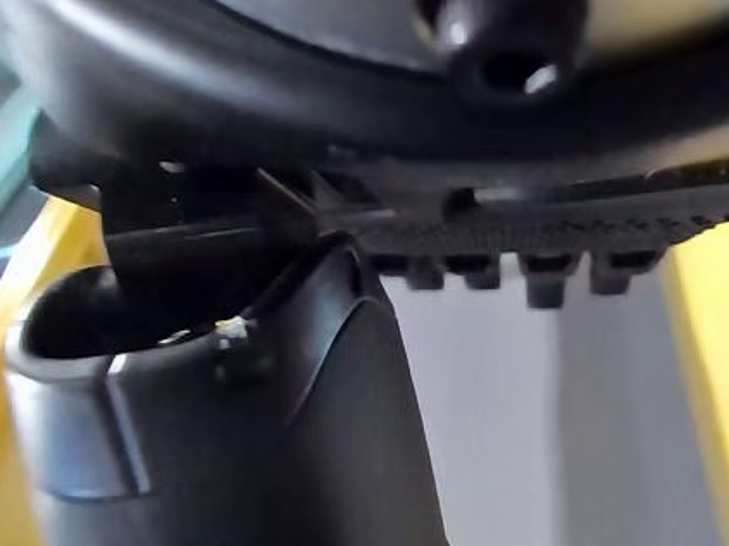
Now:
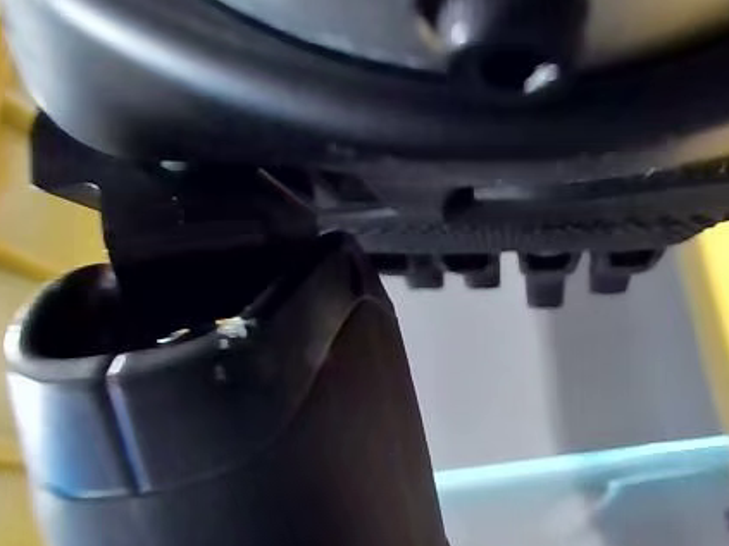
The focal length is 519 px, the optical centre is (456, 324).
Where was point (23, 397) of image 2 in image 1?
on the gripper
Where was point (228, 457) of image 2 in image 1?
on the gripper
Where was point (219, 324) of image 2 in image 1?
on the gripper
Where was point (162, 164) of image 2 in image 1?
on the gripper
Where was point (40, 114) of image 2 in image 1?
on the gripper
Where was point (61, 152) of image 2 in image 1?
on the gripper
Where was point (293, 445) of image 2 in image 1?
on the gripper
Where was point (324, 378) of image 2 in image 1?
on the gripper
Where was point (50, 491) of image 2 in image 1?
on the gripper
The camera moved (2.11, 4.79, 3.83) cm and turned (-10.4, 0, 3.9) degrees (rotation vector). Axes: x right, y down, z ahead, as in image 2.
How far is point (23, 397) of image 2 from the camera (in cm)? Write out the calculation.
Same point in image 1: it moves with the camera, so can't triangulate
Estimated depth ≈ 5.1 cm
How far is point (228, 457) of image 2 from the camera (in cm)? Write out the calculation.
Same point in image 1: it moves with the camera, so can't triangulate
Estimated depth ≈ 5.3 cm
